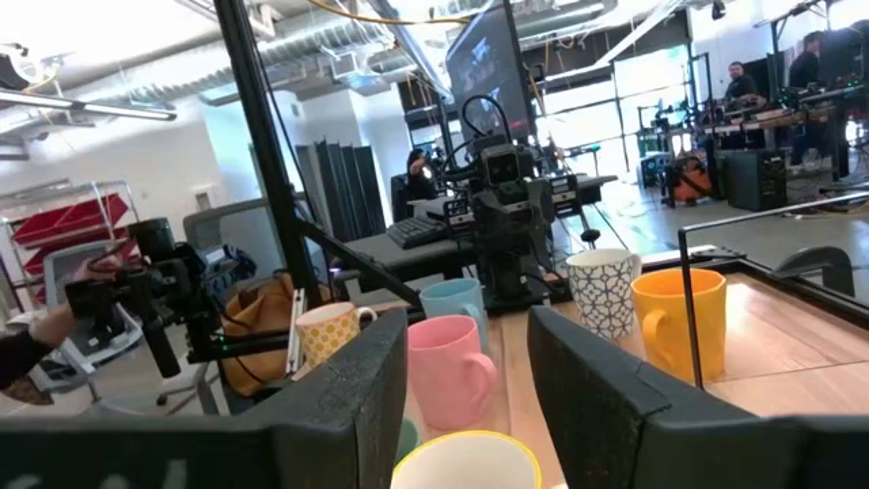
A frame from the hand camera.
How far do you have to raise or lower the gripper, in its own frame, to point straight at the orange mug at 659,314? It's 159 millimeters down.
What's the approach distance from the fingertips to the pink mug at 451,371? I'd say 273 millimeters.
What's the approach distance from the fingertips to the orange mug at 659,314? I'd say 284 millimeters.
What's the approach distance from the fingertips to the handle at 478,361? I'd say 268 millimeters.
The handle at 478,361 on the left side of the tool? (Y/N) N
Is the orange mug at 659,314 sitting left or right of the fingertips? Looks like right.
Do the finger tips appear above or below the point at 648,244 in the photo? The finger tips appear below the point at 648,244 in the photo.
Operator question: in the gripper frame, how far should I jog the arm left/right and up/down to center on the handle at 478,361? It's 34 millimeters right and 203 millimeters down in the gripper's frame.
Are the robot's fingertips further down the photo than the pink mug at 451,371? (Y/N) N.
